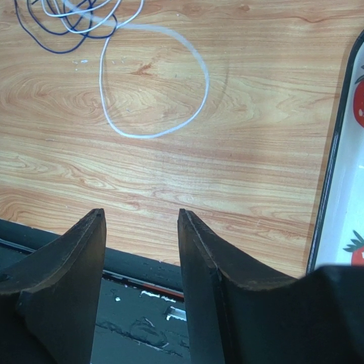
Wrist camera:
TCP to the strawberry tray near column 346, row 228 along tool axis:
0.066 m
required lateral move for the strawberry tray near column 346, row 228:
right
